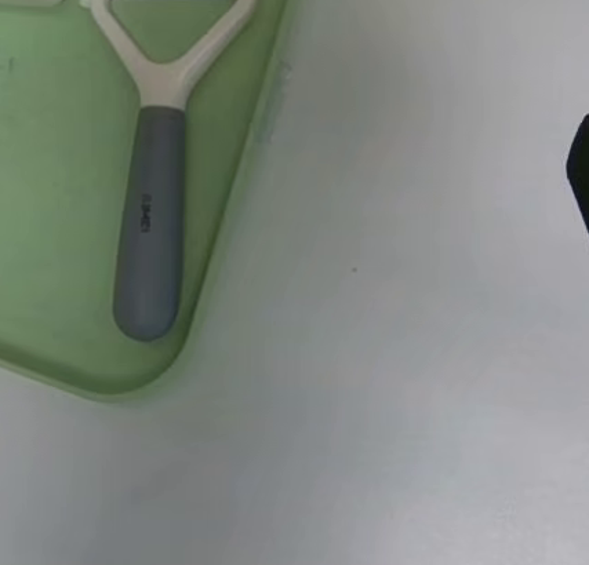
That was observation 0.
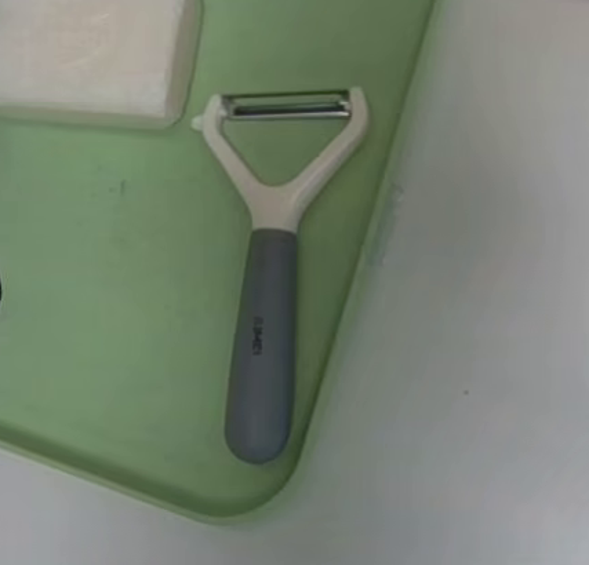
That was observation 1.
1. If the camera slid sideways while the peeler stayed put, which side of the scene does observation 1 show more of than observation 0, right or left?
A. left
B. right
A. left
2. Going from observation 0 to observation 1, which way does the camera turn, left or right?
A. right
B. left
B. left
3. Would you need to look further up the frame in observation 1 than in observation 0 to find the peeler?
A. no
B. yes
A. no
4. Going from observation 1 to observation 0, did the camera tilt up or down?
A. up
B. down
B. down
